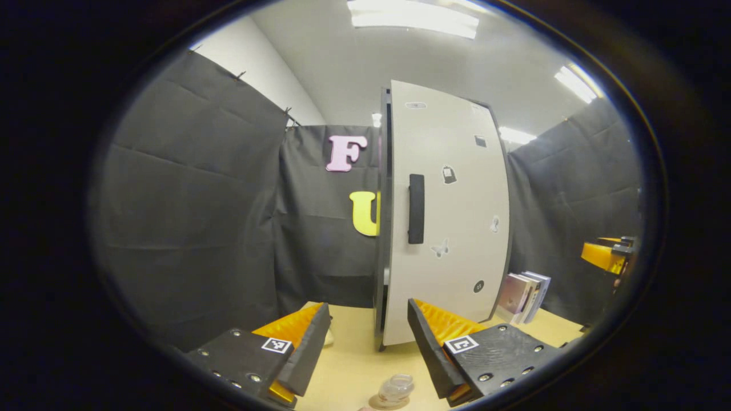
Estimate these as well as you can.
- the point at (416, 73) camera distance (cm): 57.7
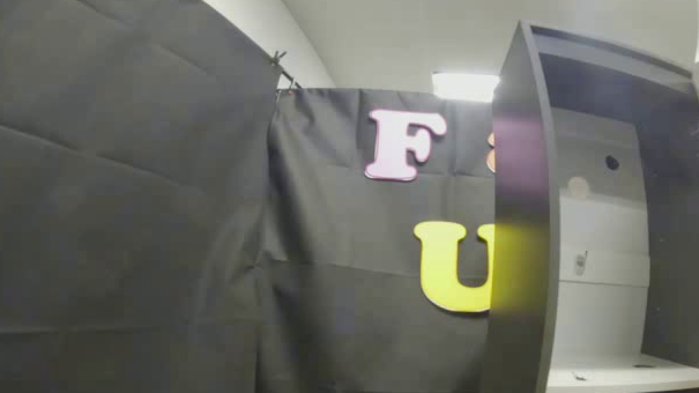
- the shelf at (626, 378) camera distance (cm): 11.0
